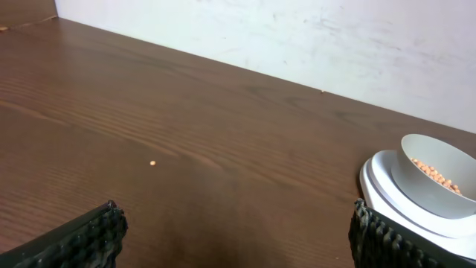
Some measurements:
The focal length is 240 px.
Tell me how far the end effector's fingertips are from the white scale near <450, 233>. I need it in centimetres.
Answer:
32 cm from the fingertips.
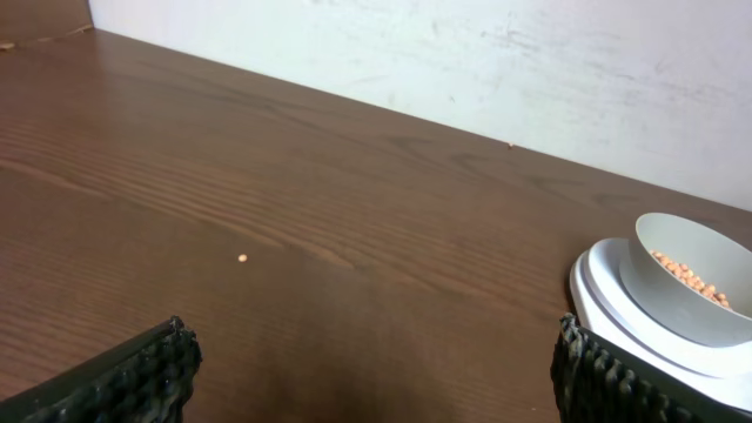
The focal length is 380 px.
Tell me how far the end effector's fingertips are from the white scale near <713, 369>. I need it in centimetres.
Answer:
32 cm from the fingertips.
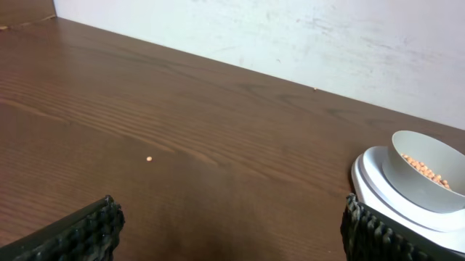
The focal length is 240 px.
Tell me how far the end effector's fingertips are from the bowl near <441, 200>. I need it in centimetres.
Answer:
29 cm from the fingertips.
